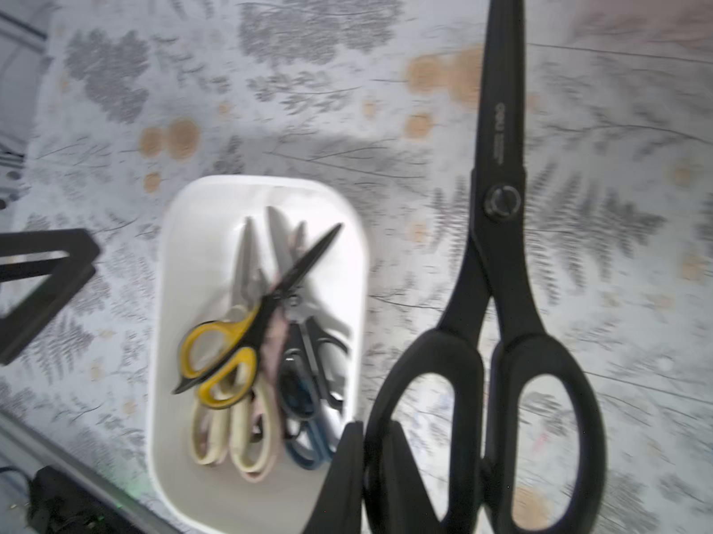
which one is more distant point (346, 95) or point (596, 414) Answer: point (346, 95)
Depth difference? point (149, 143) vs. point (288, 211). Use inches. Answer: 1.9
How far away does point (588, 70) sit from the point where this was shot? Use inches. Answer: 8.1
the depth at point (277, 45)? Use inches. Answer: 11.0
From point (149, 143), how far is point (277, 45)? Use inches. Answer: 6.5
